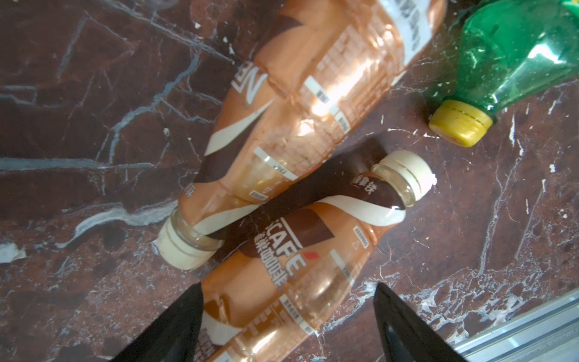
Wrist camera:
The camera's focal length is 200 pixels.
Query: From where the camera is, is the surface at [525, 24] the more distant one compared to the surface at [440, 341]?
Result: yes
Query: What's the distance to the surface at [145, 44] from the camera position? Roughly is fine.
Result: approximately 110 millimeters
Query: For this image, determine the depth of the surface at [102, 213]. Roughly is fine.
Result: approximately 127 millimeters
